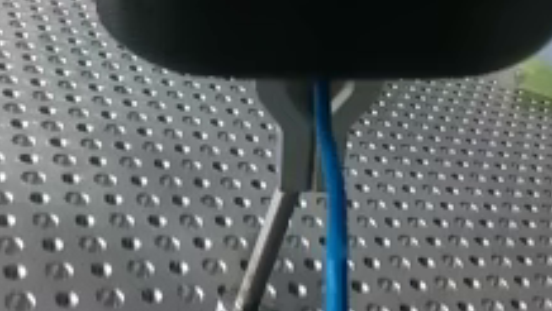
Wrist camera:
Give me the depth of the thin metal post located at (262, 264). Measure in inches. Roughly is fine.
10 in
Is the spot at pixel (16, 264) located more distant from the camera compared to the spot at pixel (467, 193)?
no
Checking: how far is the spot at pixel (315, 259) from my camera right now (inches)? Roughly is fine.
12 in
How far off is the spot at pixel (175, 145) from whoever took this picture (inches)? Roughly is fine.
14 in
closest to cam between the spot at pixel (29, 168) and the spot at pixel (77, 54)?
the spot at pixel (29, 168)
